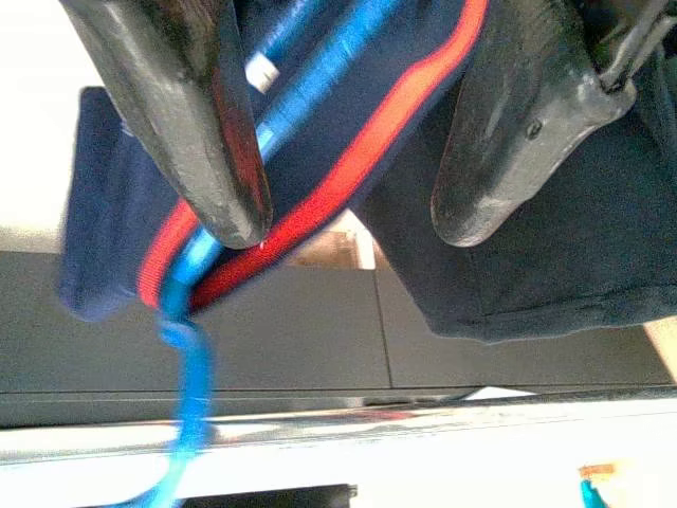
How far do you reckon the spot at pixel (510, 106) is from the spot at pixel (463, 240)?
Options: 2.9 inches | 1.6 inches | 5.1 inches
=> 1.6 inches
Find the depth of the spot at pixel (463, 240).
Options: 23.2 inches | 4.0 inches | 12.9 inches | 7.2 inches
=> 4.0 inches
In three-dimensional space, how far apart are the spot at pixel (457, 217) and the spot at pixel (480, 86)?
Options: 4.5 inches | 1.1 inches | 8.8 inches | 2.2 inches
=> 1.1 inches
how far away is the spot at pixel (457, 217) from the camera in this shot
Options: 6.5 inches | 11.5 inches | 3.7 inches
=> 3.7 inches
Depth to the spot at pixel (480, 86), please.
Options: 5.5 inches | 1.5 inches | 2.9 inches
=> 2.9 inches
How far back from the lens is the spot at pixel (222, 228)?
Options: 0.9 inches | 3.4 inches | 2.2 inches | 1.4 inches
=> 3.4 inches
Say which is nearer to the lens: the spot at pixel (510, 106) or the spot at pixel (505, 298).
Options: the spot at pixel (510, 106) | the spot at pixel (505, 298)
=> the spot at pixel (510, 106)
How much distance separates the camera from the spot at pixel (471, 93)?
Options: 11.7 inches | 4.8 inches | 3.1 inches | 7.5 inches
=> 3.1 inches
